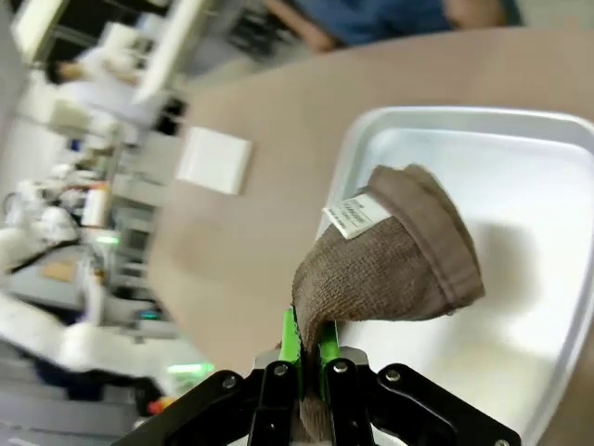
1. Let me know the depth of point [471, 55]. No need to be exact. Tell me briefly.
Looks like 310 mm.
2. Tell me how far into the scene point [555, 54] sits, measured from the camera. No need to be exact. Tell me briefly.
Depth: 231 mm.
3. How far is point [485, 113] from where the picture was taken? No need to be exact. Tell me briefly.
271 mm from the camera.
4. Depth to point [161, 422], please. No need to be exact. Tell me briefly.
79 mm or so.
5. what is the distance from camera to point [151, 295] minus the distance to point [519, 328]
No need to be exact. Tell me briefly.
1982 mm behind.
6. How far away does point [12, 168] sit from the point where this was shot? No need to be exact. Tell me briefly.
I'd say 3989 mm.
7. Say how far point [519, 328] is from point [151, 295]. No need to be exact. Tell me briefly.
approx 2358 mm
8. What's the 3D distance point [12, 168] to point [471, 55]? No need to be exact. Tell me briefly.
I'd say 6083 mm.
